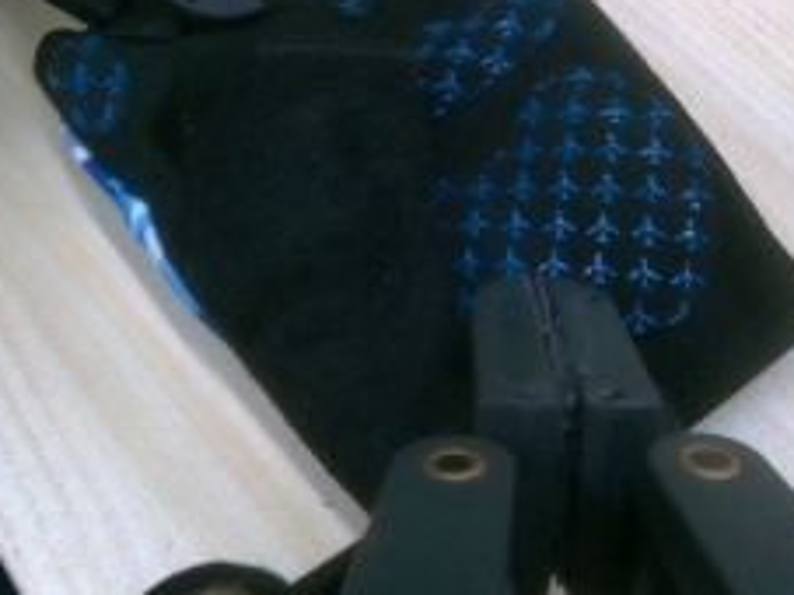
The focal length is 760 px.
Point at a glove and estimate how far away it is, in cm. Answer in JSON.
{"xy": [410, 138], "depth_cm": 10.8}
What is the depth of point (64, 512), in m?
0.115
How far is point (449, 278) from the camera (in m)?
0.104
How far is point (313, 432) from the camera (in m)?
0.100
